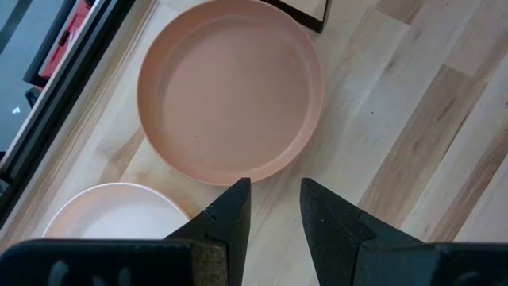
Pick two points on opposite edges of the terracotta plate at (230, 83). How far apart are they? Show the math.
Actual span ≈ 18.8 cm
Edges: (137, 92), (322, 92)
Apparent span = 322 − 137 = 185 px
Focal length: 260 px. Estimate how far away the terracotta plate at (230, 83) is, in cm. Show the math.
Depth = focal length × actual span / apparent span = 260 × 18.8 / 185 = 26.4 cm
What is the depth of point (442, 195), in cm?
23.8
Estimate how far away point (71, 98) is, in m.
0.29
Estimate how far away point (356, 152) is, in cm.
25.0
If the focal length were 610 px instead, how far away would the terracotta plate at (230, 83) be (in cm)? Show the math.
Depth = focal length × actual span / apparent span = 610 × 18.8 / 185 = 62.0 cm
